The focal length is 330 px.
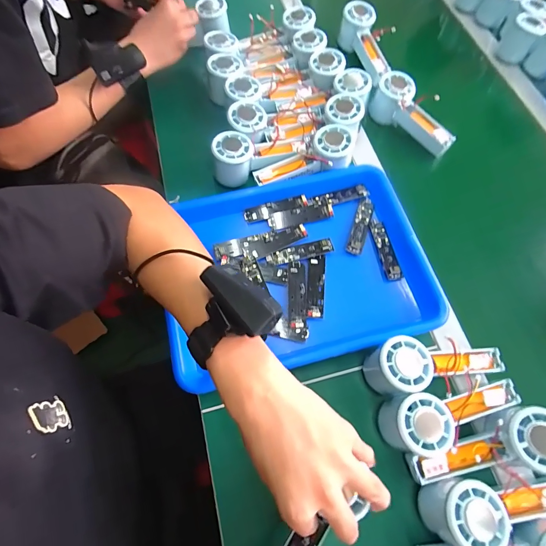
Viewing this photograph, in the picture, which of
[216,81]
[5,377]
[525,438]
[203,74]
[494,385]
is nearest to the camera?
[5,377]

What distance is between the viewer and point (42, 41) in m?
0.477

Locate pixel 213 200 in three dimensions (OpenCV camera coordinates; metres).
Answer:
(-0.084, -0.101, 0.465)

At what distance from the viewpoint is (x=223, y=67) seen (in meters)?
0.529

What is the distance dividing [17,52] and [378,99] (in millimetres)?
501

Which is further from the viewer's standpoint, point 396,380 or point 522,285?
point 522,285

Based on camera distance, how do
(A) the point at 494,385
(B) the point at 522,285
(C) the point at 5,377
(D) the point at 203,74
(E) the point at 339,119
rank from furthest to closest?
(B) the point at 522,285 → (D) the point at 203,74 → (E) the point at 339,119 → (A) the point at 494,385 → (C) the point at 5,377

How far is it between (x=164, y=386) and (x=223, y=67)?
0.727m

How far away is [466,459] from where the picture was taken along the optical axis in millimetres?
340

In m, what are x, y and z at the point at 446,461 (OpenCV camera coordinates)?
(0.176, 0.191, 0.337)

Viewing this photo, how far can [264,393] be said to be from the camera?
0.857 feet

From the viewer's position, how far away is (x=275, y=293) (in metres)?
0.436

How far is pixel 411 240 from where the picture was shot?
449mm

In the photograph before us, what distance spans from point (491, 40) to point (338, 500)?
0.864 meters

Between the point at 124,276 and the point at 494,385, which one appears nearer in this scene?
the point at 494,385

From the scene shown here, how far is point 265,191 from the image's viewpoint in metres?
0.476

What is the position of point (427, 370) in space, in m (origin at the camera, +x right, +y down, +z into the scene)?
(0.164, 0.104, 0.352)

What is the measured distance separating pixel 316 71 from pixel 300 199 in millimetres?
226

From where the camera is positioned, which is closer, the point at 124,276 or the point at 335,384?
the point at 335,384

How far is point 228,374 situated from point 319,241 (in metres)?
0.251

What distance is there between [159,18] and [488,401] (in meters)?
0.700

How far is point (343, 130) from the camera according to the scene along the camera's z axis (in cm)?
47.6

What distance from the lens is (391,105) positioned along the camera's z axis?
543 mm
